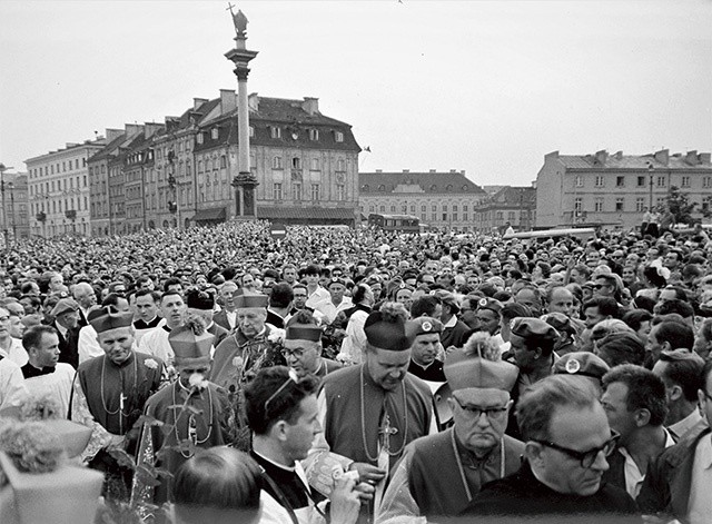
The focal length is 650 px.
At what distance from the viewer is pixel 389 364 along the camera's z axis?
389 cm

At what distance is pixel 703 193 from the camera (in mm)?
51844

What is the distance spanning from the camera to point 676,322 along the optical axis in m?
4.79

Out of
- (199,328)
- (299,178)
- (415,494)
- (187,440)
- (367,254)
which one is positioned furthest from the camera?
(299,178)

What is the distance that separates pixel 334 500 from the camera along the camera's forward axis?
9.44 feet

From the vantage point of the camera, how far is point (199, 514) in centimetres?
221

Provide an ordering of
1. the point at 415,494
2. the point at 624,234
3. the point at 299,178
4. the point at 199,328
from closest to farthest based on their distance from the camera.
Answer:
the point at 415,494, the point at 199,328, the point at 624,234, the point at 299,178

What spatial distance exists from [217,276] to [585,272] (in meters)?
6.48

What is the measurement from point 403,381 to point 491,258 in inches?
472

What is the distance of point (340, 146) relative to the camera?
6838 cm

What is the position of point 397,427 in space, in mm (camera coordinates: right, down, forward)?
(253, 1005, 3955)

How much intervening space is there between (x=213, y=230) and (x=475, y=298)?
1004 inches

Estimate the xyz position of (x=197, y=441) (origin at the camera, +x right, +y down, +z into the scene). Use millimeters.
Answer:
(-997, 1127, 4105)

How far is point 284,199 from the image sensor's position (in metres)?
66.0

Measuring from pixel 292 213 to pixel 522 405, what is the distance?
63285mm

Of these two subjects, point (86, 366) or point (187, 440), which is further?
point (86, 366)

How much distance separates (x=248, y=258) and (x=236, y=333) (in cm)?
1339

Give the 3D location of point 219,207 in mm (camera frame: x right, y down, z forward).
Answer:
(-13459, -5383, 64438)

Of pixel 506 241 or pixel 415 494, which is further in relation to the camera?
pixel 506 241

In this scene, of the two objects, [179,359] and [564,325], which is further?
[564,325]

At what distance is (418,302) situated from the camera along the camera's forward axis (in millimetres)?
6371

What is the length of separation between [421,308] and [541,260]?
9.28 metres

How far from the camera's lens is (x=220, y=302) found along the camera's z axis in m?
9.20
